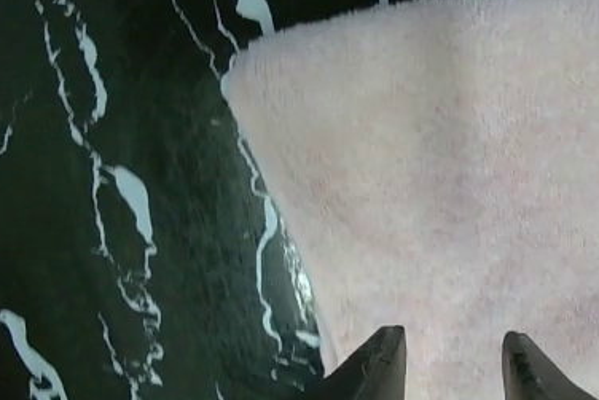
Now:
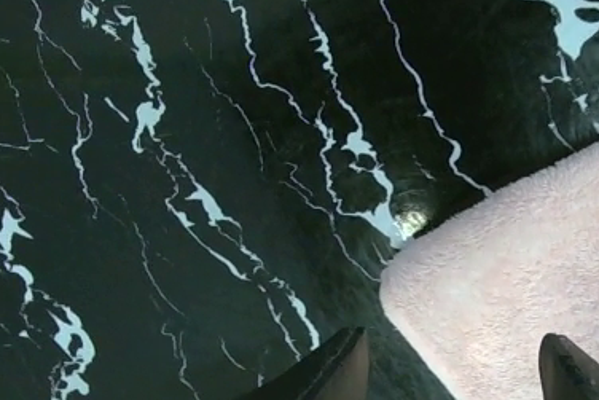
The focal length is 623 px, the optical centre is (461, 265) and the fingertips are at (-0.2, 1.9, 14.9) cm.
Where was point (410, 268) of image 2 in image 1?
[278, 54]
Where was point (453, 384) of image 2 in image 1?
[291, 224]
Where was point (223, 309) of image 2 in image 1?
out of view
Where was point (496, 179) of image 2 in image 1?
out of view
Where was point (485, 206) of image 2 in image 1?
[396, 9]
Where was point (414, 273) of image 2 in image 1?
[283, 62]
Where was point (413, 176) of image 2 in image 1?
out of view
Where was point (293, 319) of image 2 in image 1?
[77, 66]
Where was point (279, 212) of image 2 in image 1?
out of view
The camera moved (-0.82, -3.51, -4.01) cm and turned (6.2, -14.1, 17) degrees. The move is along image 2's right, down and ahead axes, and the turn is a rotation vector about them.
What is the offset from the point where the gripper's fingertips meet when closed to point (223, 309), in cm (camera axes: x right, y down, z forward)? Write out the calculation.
In image 1: out of view, so can't triangulate
Depth ~ 25.7 cm
Right of the camera = (x - centre x) * depth / focal length = (223 - 461) * 25.7 / 623 = -9.8 cm
Down from the camera = (y - centre y) * depth / focal length = (309 - 265) * 25.7 / 623 = 1.8 cm
From the fingertips = (right, down, depth) - fingertips = (-9.8, 1.8, 25.7) - (-0.2, 1.9, 14.9) = (-9.6, -0.1, 10.8) cm
Would the fingertips close on that exact spot? no
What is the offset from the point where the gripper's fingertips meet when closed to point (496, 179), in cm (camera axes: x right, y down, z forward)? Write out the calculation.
In image 1: out of view, so can't triangulate
Depth ~ 23.1 cm
Right of the camera = (x - centre x) * depth / focal length = (496 - 461) * 23.1 / 623 = 1.3 cm
Down from the camera = (y - centre y) * depth / focal length = (179 - 265) * 23.1 / 623 = -3.2 cm
From the fingertips = (right, down, depth) - fingertips = (1.3, -3.2, 23.1) - (-0.2, 1.9, 14.9) = (1.5, -5.1, 8.2) cm
Would the fingertips close on that exact spot? no
